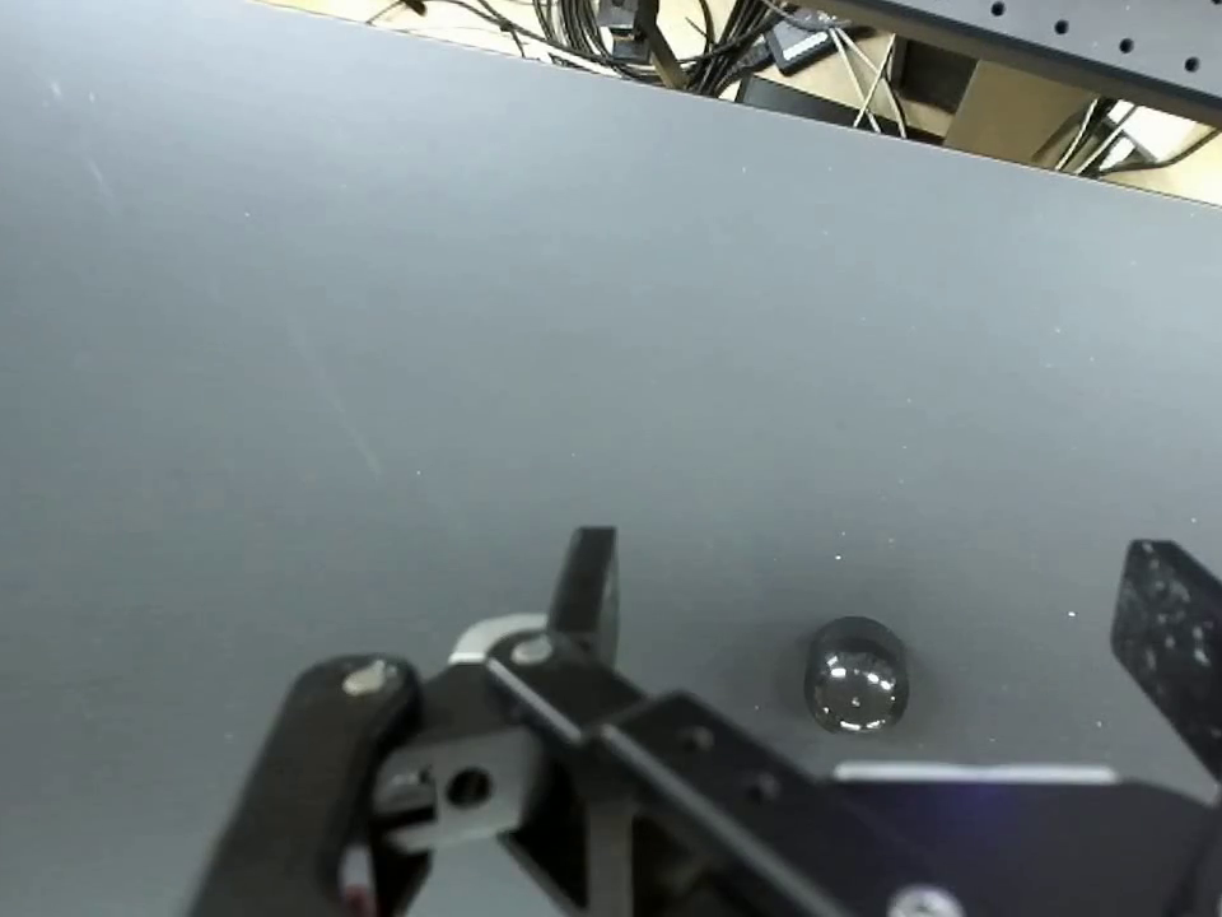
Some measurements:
**Give me the depth of the black lid.**
roughly 0.456 metres

**Please work out how wide the black lid is.**
roughly 0.050 metres

**In the actual world, the dark table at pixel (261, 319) is how far from the black lid at pixel (856, 679)?**
roughly 0.381 metres

